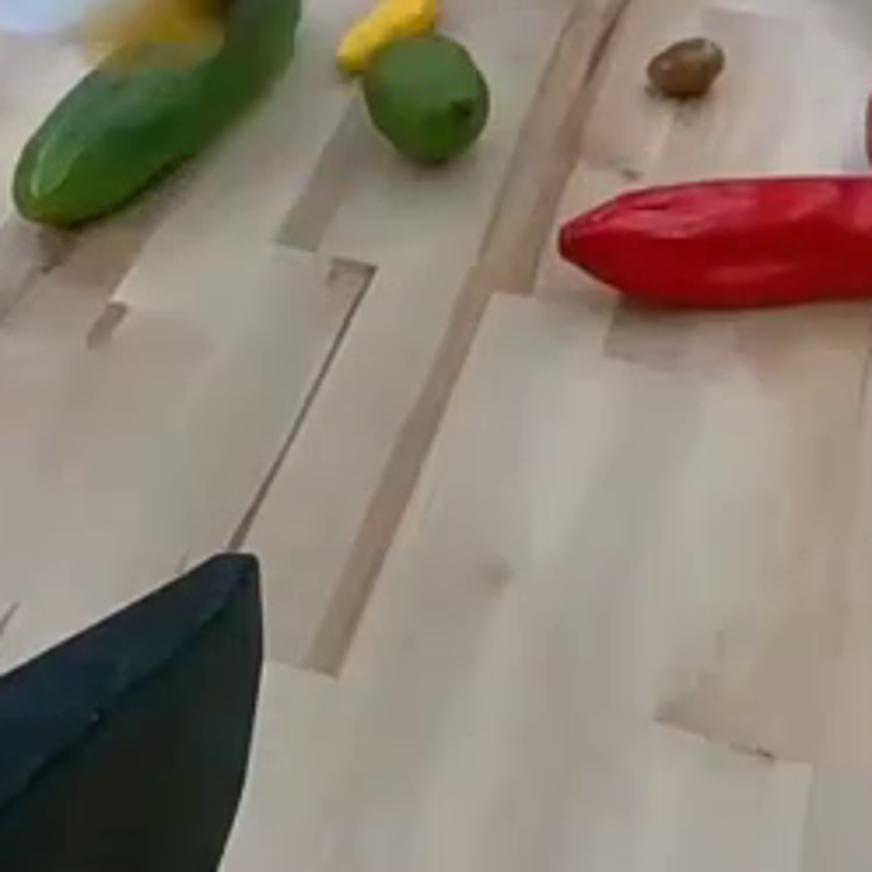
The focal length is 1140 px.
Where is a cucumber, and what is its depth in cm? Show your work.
Pixel: (162, 99)
Endpoints: (127, 57), (198, 153)
Size in pixels = sqrt((198 - 127)**2 + (153 - 57)**2) = 119 px
True size ~ 4.4 cm
Depth = focal length * true size / size in pixels = 1140 * 4.4 / 119 = 42.2 cm
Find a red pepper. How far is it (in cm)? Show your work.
Pixel: (751, 239)
Endpoints: (735, 179), (740, 305)
Size in pixels = sqrt((740 - 735)**2 + (305 - 179)**2) = 126 px
True size ~ 4.4 cm
Depth = focal length * true size / size in pixels = 1140 * 4.4 / 126 = 39.8 cm
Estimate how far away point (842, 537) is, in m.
0.347
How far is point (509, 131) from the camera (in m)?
0.465
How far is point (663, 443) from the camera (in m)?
0.370
